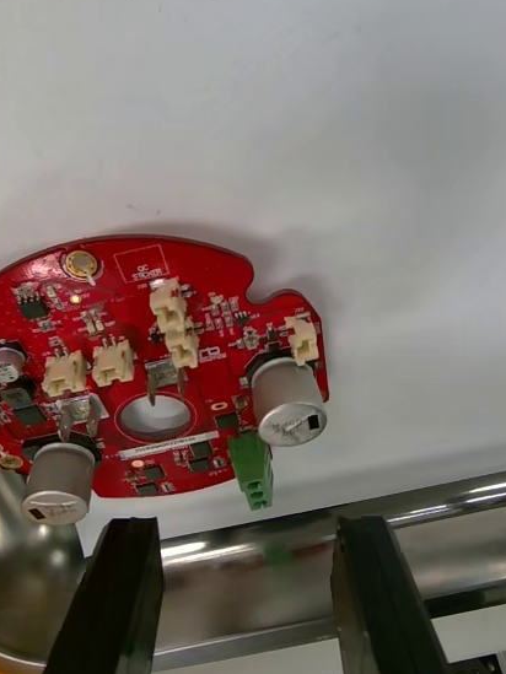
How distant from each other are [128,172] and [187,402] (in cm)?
5.7

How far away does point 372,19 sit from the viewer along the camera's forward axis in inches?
3.50

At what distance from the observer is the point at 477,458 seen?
15.7 cm

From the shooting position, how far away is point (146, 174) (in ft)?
0.33

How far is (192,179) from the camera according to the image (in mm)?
101

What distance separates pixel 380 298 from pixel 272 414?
0.04 metres

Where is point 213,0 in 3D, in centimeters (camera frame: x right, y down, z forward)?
(-0.7, -6.2, 8.4)

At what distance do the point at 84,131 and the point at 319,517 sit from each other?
131 mm

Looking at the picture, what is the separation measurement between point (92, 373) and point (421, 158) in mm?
87

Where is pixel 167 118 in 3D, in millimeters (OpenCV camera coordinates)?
(-17, -44, 94)

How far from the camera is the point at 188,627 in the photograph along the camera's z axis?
5.70 inches

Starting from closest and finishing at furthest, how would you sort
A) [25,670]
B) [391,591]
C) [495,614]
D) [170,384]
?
[391,591] < [170,384] < [25,670] < [495,614]

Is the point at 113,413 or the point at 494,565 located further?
the point at 494,565

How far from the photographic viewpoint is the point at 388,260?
116mm

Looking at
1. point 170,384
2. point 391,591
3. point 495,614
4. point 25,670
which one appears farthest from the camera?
point 495,614

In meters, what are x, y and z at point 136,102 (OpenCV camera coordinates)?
(-0.023, -0.046, 0.092)

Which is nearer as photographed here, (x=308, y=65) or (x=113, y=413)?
(x=308, y=65)

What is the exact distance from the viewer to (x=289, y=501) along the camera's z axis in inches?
6.22

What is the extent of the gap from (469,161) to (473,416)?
0.08 metres

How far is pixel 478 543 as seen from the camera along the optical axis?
149 mm

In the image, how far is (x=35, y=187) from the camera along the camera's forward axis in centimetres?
9.9

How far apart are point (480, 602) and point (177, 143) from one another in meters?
0.15

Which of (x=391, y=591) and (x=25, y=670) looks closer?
(x=391, y=591)
